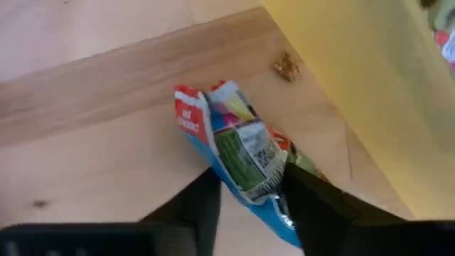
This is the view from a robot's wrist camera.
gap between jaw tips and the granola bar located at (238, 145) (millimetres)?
roughly 30 millimetres
